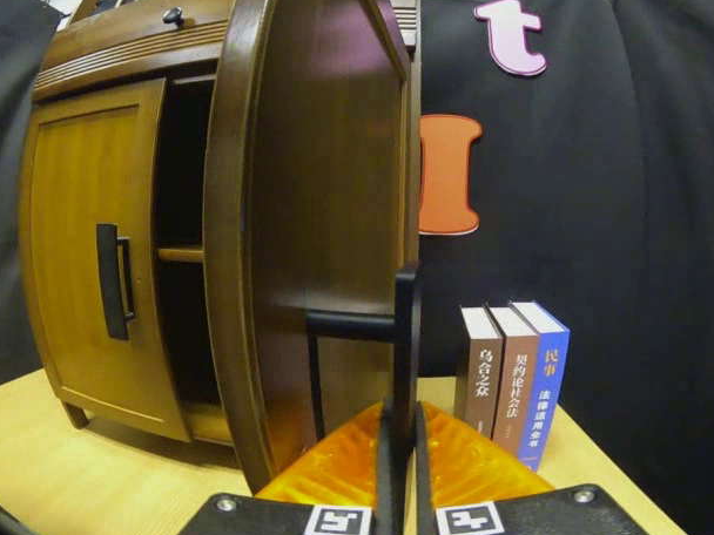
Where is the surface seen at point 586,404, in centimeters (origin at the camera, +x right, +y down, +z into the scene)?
(61.6, 45.2, 83.5)

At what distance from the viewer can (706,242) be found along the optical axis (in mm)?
608

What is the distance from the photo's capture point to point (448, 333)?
87.5cm

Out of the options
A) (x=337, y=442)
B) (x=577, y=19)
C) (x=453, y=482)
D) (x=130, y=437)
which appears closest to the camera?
(x=453, y=482)

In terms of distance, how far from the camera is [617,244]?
0.770 meters

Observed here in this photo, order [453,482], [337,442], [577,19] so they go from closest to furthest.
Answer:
[453,482] < [337,442] < [577,19]

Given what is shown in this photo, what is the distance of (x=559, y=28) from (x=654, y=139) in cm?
43.2

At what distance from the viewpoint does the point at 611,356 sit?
0.806 metres

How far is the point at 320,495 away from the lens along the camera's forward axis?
0.082 metres

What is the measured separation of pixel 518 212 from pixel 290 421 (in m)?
0.809

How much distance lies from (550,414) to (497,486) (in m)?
0.430

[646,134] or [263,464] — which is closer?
[263,464]

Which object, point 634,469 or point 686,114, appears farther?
point 634,469

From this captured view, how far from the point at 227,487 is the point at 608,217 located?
101.9 centimetres

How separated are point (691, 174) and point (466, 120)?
607 mm

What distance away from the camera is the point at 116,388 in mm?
443

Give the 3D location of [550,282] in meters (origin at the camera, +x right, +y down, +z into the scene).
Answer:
(0.461, 0.049, 0.817)

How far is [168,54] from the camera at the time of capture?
347 millimetres

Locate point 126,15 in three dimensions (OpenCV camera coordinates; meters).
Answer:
(-0.348, -0.389, 0.340)

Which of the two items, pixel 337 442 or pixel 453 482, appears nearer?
pixel 453 482

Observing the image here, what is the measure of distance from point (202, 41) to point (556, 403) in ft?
2.210

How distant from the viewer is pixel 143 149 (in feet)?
1.234

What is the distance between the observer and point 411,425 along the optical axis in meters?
0.124
